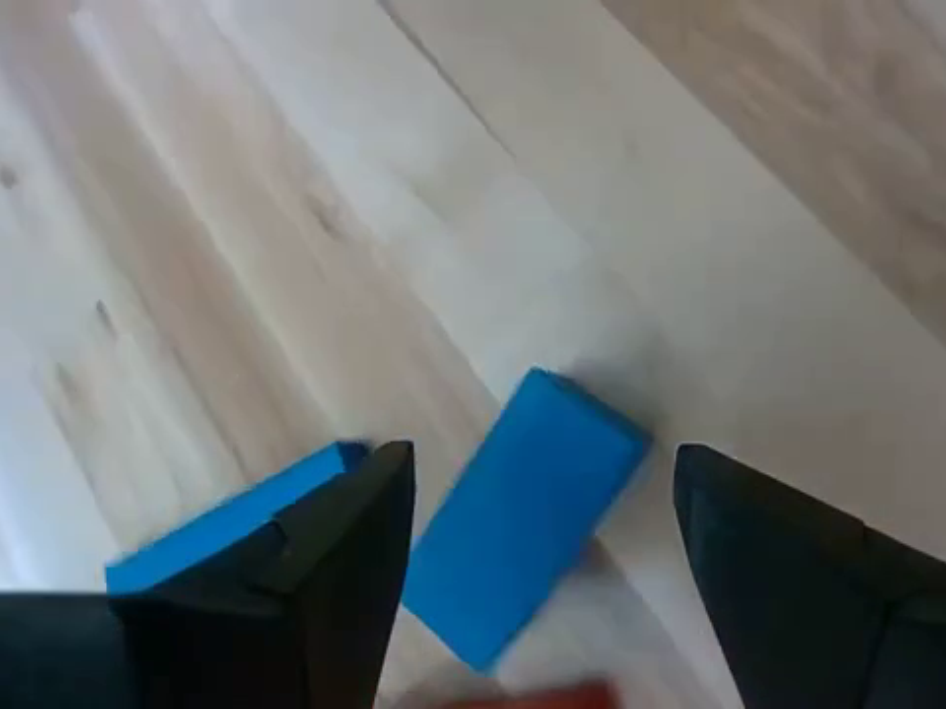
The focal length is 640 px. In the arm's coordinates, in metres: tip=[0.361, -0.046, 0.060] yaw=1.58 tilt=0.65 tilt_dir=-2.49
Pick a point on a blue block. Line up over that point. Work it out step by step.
Blue block: pixel (525, 516)
Where the gripper would land: (586, 470)
Error right in the picture ~ -0.013 m
Error up in the picture ~ -0.010 m
Picture right, in the arm's axes = (cos(yaw), sin(yaw)) = (cos(1.58), sin(1.58)) = (-0.009, 1.000)
Picture up, in the arm's axes = (-sin(yaw), cos(yaw)) = (-1.000, -0.009)
Move = error right * picture right + error up * picture up = -0.013 * (-0.009, 1.000) + (-0.010) * (-1.000, -0.009) = (0.010, -0.013) m
Goal = tip + move = (0.361, -0.046) + (0.010, -0.013) = (0.371, -0.059) m
Length of the move = sqrt(0.010**2 + (-0.013)**2) = 0.016 m
Lined up already (within 0.02 m)? 0.016 < 0.02, so yes
